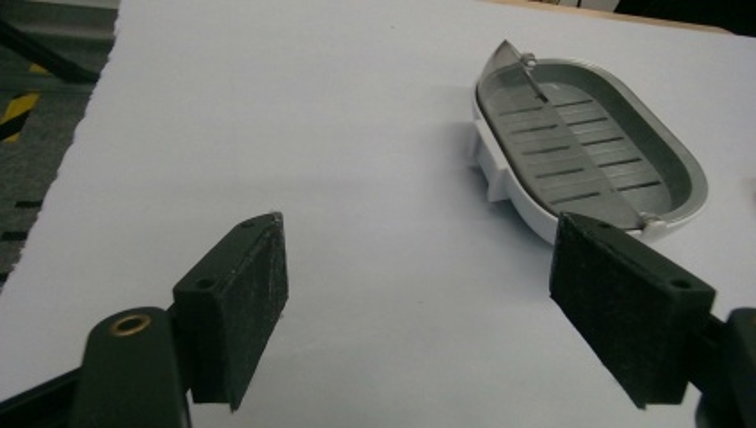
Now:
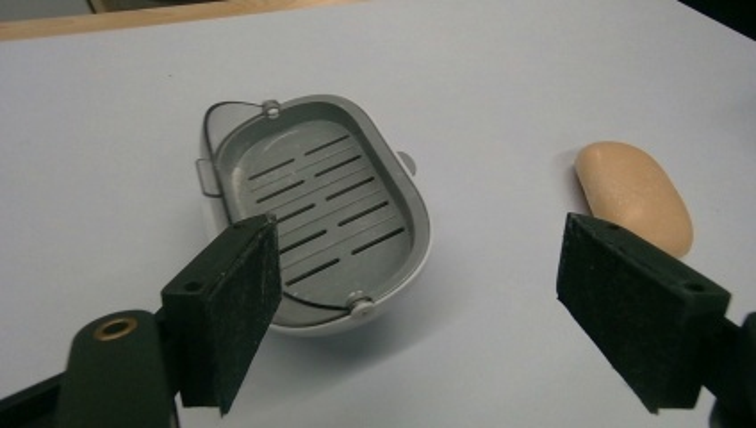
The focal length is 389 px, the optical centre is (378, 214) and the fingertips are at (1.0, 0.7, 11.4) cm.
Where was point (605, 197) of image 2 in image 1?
out of view
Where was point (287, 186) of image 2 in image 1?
[539, 127]
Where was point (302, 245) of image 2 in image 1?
[562, 175]
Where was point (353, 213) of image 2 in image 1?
[608, 160]
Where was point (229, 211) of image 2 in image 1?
[497, 135]
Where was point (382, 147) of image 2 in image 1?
[644, 110]
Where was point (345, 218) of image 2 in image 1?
[600, 163]
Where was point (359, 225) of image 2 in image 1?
[615, 171]
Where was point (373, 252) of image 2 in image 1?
[633, 194]
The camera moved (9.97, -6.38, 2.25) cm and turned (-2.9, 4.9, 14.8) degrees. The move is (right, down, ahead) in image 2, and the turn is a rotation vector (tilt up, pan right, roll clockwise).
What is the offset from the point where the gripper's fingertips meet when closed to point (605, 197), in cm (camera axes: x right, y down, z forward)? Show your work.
Same point in image 1: out of view, so can't triangulate
Estimated depth ~ 22.8 cm
Right of the camera ~ 13.5 cm
Down from the camera ~ -1.0 cm
From the fingertips = (right, down, depth) - fingertips = (13.5, -1.0, 22.8) - (1.0, 0.7, 11.4) = (12.5, -1.7, 11.4) cm
Between the fingers? no
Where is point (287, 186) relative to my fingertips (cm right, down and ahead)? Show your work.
Same point in image 1: (539, 127)
Lens distortion: small
With the camera's turn undone = (539, 127) rotated by (2.9, -4.9, -14.8) degrees = (474, 75)
Parallax in x = 474 - 287 = 187 px
Pixels from centre = 474 - 378 = 96 px
Depth = (focal length * move right - pixels from centre * move ahead) / parallax = (389 * 9.97 - 96 * 2.25) / 187 = (3878.33 - 216) / 187 = 3662.33 / 187 = 19.6 cm
Right of the camera = (x - centre x) * depth / focal length = (287 - 378) * 19.6 / 389 = -4.6 cm
Down from the camera = (y - centre y) * depth / focal length = (186 - 214) * 19.6 / 389 = -1.4 cm
From the fingertips = (right, down, depth) - fingertips = (-4.6, -1.4, 19.6) - (1.0, 0.7, 11.4) = (-5.6, -2.1, 8.2) cm
Between the fingers? no
